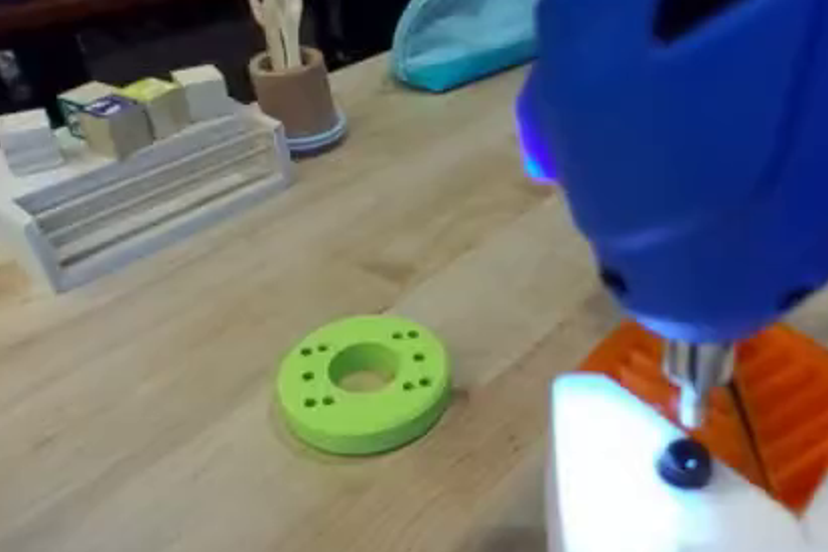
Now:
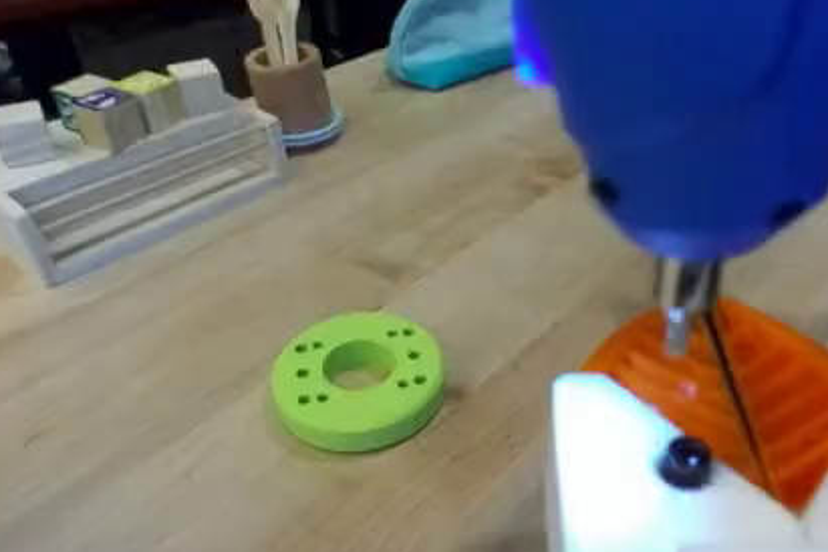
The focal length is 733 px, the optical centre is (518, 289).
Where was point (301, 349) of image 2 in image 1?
[306, 352]
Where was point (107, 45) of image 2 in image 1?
[114, 51]
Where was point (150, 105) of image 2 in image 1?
[155, 112]
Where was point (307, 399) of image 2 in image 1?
[313, 402]
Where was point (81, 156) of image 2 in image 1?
[87, 162]
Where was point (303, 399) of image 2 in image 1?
[309, 402]
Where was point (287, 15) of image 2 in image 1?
[289, 19]
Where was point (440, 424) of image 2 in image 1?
[445, 425]
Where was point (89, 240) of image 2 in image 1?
[97, 246]
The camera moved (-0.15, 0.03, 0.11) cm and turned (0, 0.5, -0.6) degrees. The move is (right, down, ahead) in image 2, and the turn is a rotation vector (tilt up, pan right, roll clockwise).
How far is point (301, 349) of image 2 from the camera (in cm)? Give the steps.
In image 1: (306, 352)
Lens distortion: small
Corrected for the turn = (306, 352) rotated by (0, -0.5, 0.6) degrees = (298, 350)
Parallax in x = 298 - 301 = -3 px, too small to triangulate
Depth ≈ 39.5 cm
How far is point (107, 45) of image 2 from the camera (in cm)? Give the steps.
In image 1: (114, 51)
Lens distortion: small
Corrected for the turn = (114, 51) rotated by (0, -0.5, 0.6) degrees = (108, 46)
Parallax in x = 108 - 107 = 1 px, too small to triangulate
Depth ≈ 280.5 cm
